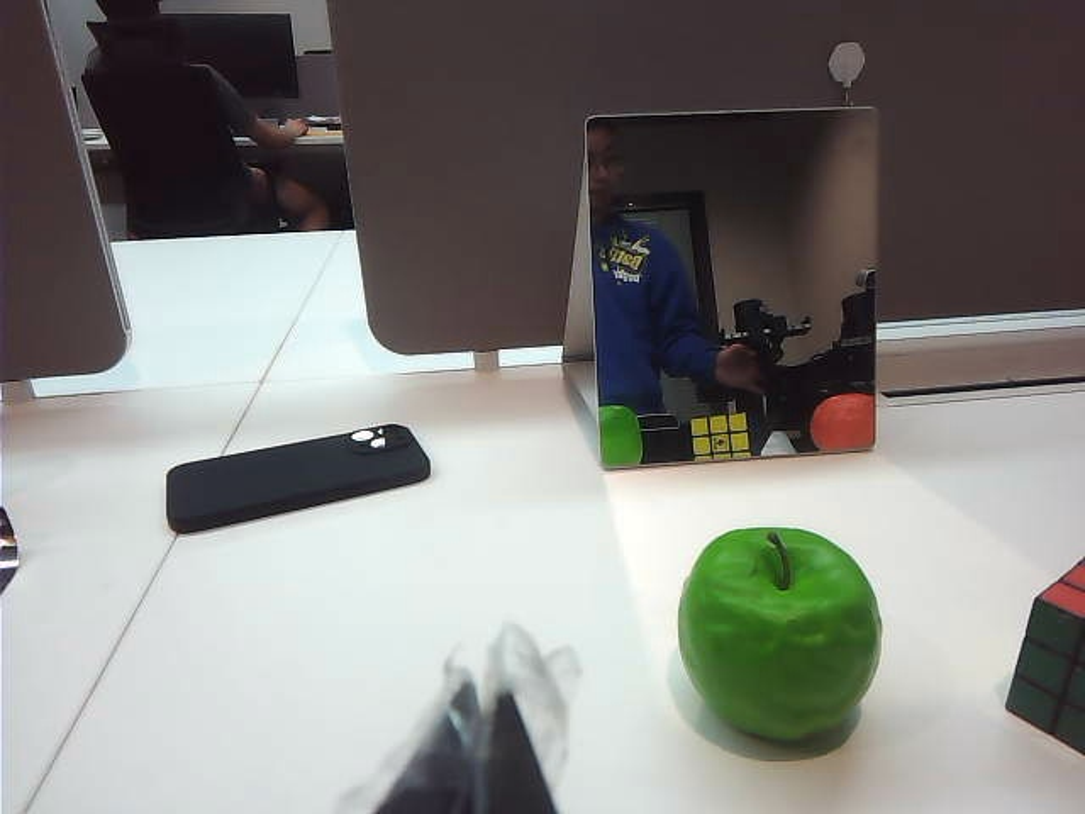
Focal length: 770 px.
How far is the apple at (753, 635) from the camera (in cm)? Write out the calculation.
Real size ≈ 7.6 cm
Edges: (678, 635), (880, 635)
Size in the image = 880 − 678 = 202 px
Distance from the camera = focal length × real size / size in the image = 770 × 7.6 / 202 = 29.0 cm
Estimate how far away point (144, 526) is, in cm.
47.3
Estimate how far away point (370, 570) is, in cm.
42.6
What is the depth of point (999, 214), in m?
0.720
